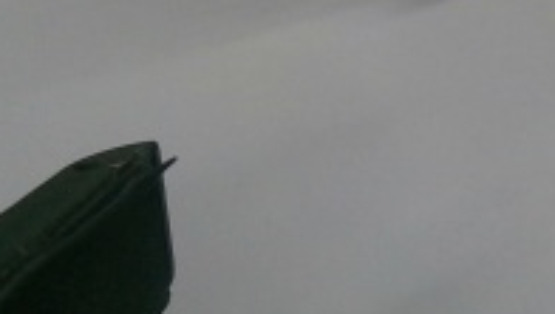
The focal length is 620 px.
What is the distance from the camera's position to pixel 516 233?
18.4 centimetres

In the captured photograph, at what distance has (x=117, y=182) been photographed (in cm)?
8.2

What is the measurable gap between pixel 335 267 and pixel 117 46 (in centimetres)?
12.8

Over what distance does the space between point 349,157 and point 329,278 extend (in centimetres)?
4.7

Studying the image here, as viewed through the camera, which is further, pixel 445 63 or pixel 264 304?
pixel 445 63

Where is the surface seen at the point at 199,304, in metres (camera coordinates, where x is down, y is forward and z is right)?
(0.039, 0.173, -0.020)

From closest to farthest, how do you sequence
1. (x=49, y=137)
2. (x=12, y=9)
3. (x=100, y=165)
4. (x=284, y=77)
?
1. (x=100, y=165)
2. (x=49, y=137)
3. (x=284, y=77)
4. (x=12, y=9)

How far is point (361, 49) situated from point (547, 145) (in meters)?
0.085

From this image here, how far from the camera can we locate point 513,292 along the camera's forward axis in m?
0.170

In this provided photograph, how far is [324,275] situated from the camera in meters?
0.177

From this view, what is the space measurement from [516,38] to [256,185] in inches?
5.40

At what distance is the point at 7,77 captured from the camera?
0.776 feet

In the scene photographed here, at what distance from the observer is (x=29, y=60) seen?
24.3cm

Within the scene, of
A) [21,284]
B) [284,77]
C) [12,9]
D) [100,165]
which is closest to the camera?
[21,284]

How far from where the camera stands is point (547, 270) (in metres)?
0.174

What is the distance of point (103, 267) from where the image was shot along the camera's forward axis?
0.077 meters

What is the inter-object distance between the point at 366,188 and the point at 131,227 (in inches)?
4.94

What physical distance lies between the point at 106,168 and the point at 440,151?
148 mm

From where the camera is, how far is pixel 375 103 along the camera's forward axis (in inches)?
8.90

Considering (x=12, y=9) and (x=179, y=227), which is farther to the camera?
(x=12, y=9)

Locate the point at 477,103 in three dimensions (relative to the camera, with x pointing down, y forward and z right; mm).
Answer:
(-20, 225, 76)

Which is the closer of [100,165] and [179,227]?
[100,165]

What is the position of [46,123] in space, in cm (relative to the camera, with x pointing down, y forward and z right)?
(-1.2, 22.1, -7.4)
